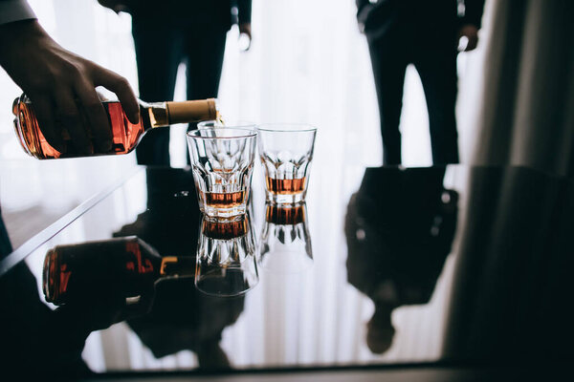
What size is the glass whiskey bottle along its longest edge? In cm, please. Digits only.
25.9
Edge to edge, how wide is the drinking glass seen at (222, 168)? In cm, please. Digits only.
7.2
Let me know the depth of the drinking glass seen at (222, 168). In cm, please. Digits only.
57.9
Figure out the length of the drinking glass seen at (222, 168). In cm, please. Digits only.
10.4
